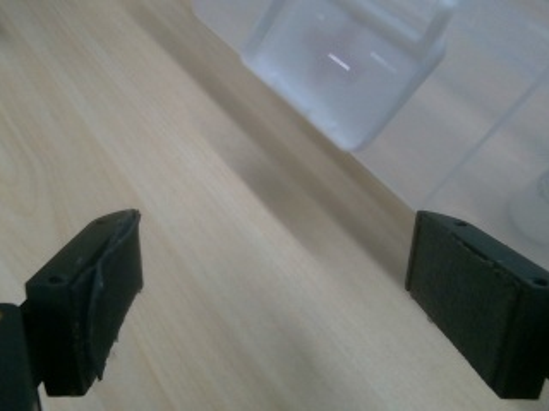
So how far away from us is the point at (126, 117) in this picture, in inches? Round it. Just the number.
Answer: 8
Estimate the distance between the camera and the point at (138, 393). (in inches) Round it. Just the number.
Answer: 6
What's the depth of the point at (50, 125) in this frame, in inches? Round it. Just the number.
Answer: 8
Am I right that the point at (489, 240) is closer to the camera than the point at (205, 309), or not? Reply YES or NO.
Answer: YES
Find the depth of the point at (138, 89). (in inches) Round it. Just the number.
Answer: 8
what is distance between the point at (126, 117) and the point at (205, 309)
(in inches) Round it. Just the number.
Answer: 5
